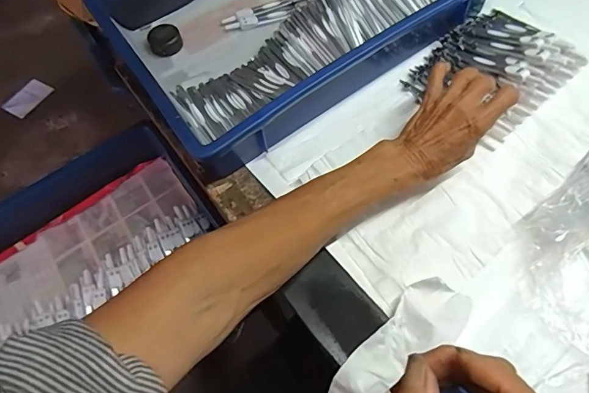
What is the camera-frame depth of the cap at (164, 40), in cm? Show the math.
Edges: (147, 40), (182, 40)
True span parallel to the image plane ≈ 4.4 cm
Span in the image = 182 - 147 = 35 px
Focal length ≈ 430 px
Depth = focal length * true span / span in the image = 430 * 4.4 / 35 = 54.1 cm
